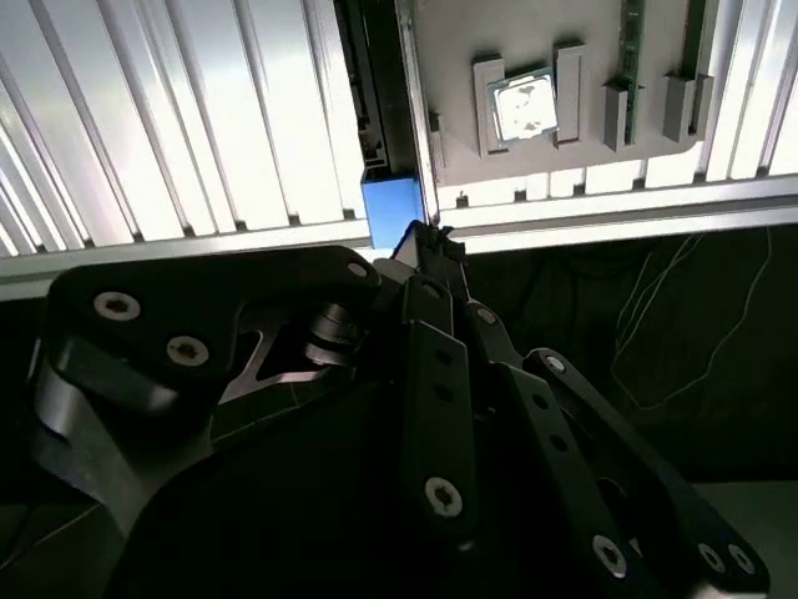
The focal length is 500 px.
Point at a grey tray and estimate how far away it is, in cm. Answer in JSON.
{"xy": [499, 30], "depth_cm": 27.7}
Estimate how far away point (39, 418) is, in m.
0.076
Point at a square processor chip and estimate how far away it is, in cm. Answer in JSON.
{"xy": [523, 109], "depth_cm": 28.8}
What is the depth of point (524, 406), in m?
0.091
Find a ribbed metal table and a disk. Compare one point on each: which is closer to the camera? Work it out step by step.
Ribbed metal table: at (188, 112), depth ≈ 31.3 cm
Disk: at (389, 206), depth ≈ 17.6 cm
Depths: 17.6 < 31.3
Answer: disk
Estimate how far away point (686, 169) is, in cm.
32.3
